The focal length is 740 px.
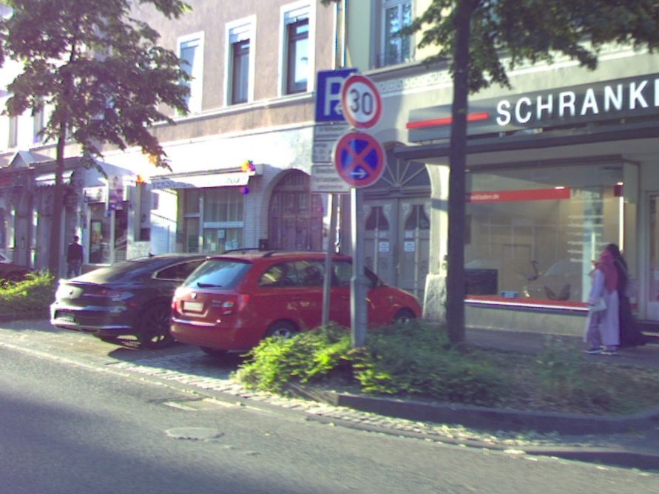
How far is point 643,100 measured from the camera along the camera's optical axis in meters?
10.5

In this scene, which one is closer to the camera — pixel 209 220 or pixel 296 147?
pixel 296 147

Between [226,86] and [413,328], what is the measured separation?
42.1ft

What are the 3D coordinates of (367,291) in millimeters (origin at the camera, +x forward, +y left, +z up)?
(10999, -588, -648)

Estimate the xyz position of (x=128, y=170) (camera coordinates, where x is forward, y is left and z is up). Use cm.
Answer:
(2460, 644, 244)

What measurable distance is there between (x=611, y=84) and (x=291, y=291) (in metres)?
5.75

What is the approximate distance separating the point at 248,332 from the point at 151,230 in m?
14.6

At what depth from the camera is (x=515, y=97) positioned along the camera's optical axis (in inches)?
480

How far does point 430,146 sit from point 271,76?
24.0 ft

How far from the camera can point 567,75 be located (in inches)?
511

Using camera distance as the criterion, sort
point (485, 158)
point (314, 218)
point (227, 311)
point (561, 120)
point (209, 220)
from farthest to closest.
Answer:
1. point (209, 220)
2. point (314, 218)
3. point (485, 158)
4. point (561, 120)
5. point (227, 311)

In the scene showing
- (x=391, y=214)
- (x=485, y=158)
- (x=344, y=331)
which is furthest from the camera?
(x=391, y=214)

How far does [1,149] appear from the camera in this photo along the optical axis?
108 ft

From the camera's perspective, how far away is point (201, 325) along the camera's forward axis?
9611 millimetres

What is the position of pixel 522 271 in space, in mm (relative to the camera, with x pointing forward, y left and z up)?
(16403, -4390, -539)

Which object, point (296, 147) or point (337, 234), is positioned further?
point (296, 147)

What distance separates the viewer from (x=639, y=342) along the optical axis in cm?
1053

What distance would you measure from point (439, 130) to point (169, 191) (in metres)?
11.5

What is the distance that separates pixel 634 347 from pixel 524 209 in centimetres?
531

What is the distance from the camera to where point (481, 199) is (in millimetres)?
14346

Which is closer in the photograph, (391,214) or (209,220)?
(391,214)

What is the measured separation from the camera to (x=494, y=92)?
1419cm

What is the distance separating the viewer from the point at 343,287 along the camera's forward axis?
418 inches
